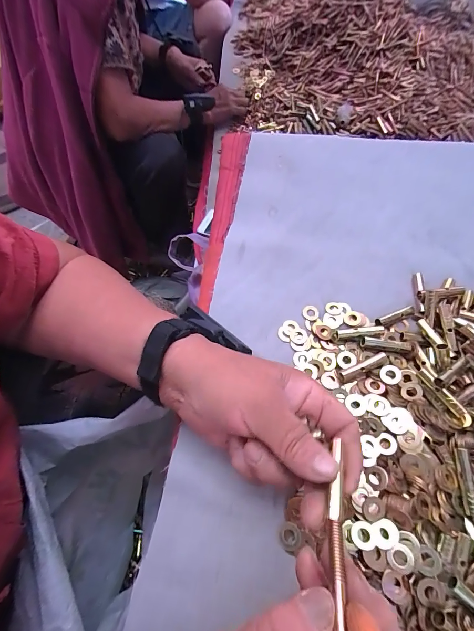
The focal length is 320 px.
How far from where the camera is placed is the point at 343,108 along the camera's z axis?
0.717 metres

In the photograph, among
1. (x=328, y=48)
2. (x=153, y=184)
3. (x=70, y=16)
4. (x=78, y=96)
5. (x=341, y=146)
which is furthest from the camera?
(x=328, y=48)

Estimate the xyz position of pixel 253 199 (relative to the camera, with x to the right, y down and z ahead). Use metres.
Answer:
(0.020, -0.139, 0.379)

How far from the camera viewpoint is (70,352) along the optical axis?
279 mm

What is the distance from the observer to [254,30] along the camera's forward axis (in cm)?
94.0

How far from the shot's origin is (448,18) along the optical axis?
90.7cm

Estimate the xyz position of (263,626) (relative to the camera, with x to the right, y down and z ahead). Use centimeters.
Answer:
(1.1, 13.1, 13.4)

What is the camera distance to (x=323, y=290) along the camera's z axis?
1.056 feet

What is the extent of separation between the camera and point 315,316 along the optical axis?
1.019 ft

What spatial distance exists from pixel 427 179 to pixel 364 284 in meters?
0.180

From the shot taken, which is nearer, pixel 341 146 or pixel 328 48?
pixel 341 146

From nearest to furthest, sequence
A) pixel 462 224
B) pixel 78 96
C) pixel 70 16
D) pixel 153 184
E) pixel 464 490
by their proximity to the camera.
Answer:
1. pixel 464 490
2. pixel 462 224
3. pixel 70 16
4. pixel 78 96
5. pixel 153 184

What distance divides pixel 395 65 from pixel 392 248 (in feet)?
2.278

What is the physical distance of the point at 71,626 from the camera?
27.8cm

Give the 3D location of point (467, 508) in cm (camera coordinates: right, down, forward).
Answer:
(16.0, 13.4, 22.0)

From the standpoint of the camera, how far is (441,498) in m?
0.229

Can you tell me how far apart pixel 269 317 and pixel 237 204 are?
6.09 inches

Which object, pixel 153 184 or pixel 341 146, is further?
pixel 153 184

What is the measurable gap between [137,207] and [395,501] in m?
0.764

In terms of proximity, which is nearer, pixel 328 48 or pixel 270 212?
pixel 270 212

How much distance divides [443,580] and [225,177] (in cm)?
42.6

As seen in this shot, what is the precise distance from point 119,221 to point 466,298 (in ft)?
2.514

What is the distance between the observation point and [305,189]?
37.6cm
